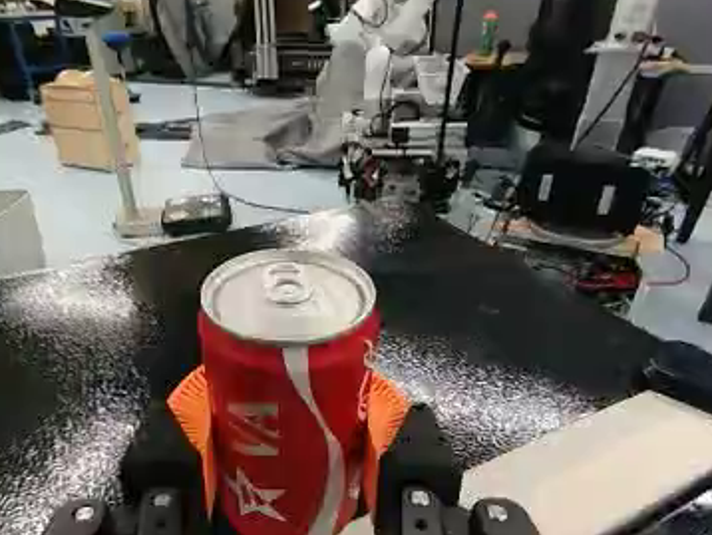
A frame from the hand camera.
From the viewpoint of this photo, the red drink can at (273, 472) is fifteen centimetres away.
Checking the point at (162, 386) against the point at (681, 221), the farther from the camera turns out to be the point at (681, 221).
The distance between the camera and the point at (162, 315) comes out to thirty-five centimetres.
The nearer to the camera, of the point at (345, 66) and the point at (96, 522), is the point at (96, 522).
The direct distance between the point at (424, 267) and the red drink can at (273, 472) works out to thirty centimetres.
The distance between the camera and the point at (488, 438) comes out to twenty-six centimetres.
The point at (424, 267) is at a depth of forty-three centimetres.
